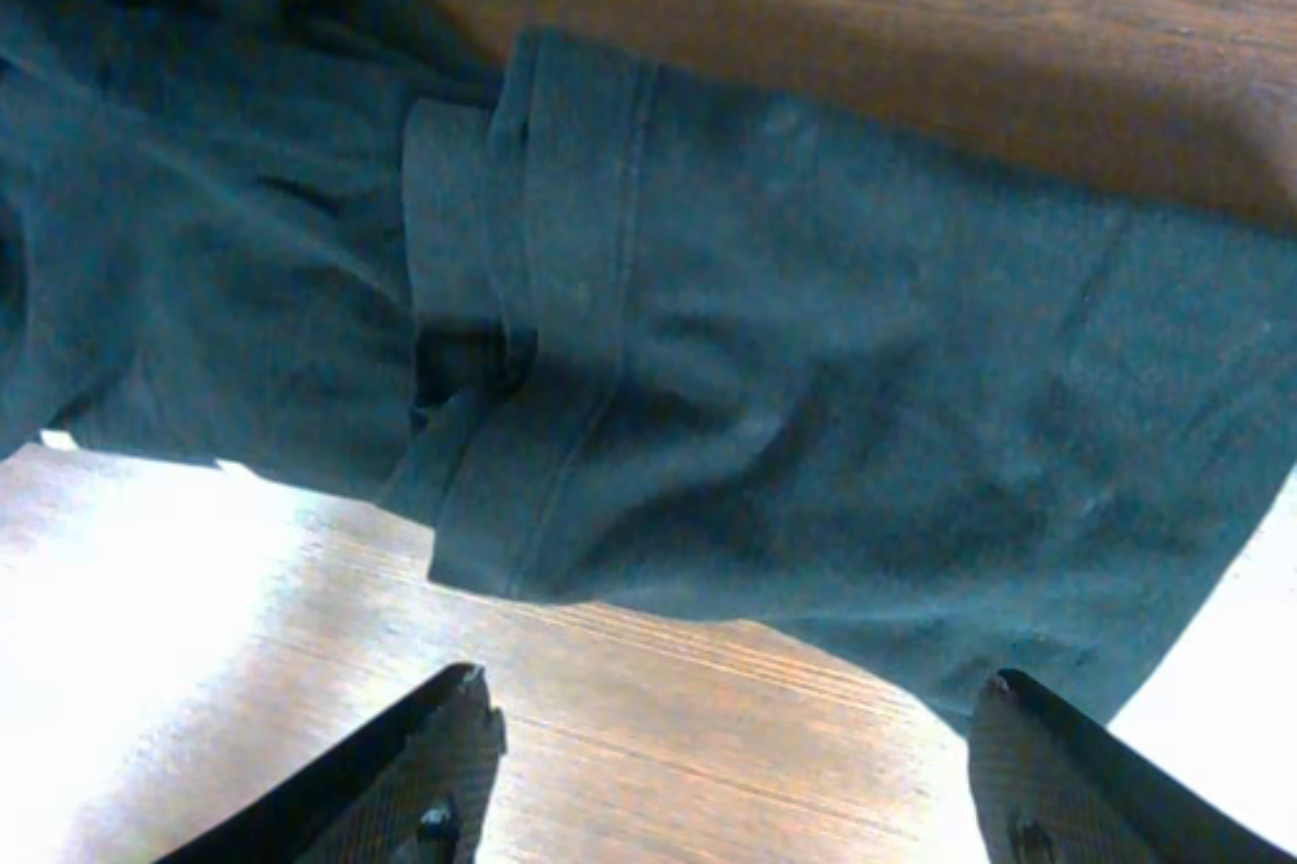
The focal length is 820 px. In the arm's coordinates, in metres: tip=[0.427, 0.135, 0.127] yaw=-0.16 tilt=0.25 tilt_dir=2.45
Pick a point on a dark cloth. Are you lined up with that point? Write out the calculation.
Dark cloth: at (842, 386)
Going straight down, the gripper lands at: (832, 425)
Offset right in the image ≈ 0.003 m
Offset up in the image ≈ 0.010 m
Image right, in the arm's axes = (cos(yaw), sin(yaw)) = (cos(-0.16), sin(-0.16)) = (0.987, -0.159)
Image up, in the arm's axes = (-sin(yaw), cos(yaw)) = (0.159, 0.987)
Move = offset right · image right + offset up · image up = 0.003 · (0.987, -0.159) + 0.010 · (0.159, 0.987) = (0.005, 0.009) m
New position = tip + move = (0.427, 0.135) + (0.005, 0.009) = (0.432, 0.144) m
Distance to move = √(0.005² + 0.009²) = 0.010 m
Lined up (within 0.02 m)? 0.010 < 0.02, so yes
